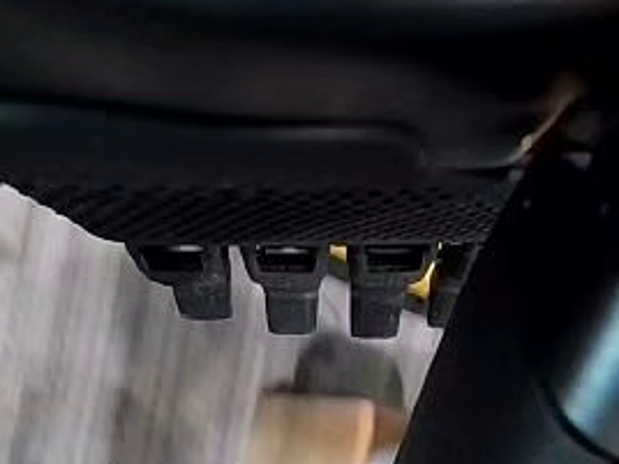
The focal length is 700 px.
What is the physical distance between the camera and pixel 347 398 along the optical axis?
29.24 inches

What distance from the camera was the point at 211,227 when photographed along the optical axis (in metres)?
0.108

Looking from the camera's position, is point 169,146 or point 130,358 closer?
point 169,146

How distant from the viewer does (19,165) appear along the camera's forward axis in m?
0.065

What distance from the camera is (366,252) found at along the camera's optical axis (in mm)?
143

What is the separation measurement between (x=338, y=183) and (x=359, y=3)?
0.022 metres

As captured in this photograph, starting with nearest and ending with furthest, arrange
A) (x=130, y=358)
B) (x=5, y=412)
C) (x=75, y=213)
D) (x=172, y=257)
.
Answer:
(x=75, y=213)
(x=172, y=257)
(x=5, y=412)
(x=130, y=358)

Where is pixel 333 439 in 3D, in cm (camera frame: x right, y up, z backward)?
(2.6, -22.3, -72.9)

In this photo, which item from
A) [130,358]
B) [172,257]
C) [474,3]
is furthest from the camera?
[130,358]

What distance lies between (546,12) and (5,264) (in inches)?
27.66

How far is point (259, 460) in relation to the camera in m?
0.801

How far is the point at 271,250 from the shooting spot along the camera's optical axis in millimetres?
151

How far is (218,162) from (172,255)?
0.085 m

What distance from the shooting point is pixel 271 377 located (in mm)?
857

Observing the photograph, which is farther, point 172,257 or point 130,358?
point 130,358

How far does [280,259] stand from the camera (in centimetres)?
16.0

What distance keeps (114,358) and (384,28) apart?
73.0 centimetres

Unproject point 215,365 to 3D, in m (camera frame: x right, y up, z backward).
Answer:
(-0.110, -0.156, -0.810)

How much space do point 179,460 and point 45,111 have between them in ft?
2.515

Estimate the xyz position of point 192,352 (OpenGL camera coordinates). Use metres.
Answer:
(-0.133, -0.136, -0.793)

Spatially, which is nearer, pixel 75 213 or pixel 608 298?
pixel 608 298

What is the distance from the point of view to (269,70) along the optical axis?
53 millimetres

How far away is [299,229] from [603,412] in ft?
0.215
